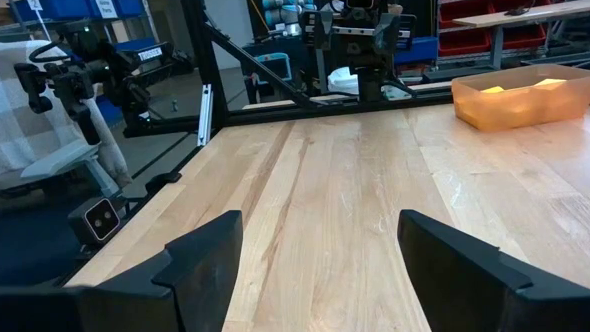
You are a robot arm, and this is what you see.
[request] need distance point (450, 185) to point (336, 164)
1. 8.5 cm
2. 67.9 cm
3. 17.0 cm
4. 34.0 cm
[reply] 3.
[request] depth of point (428, 12)
1. 1069.1 cm
2. 639.3 cm
3. 382.3 cm
[reply] 3.
[request] Guess how far point (20, 133) is from the lens.
1. 11.0 cm
2. 52.2 cm
3. 24.0 cm
4. 113.6 cm
[reply] 4.
[request] Tell me how far into the scene point (336, 164) sits, measured from the camera.
1. 33.7 cm
2. 77.2 cm
3. 51.0 cm
[reply] 3.
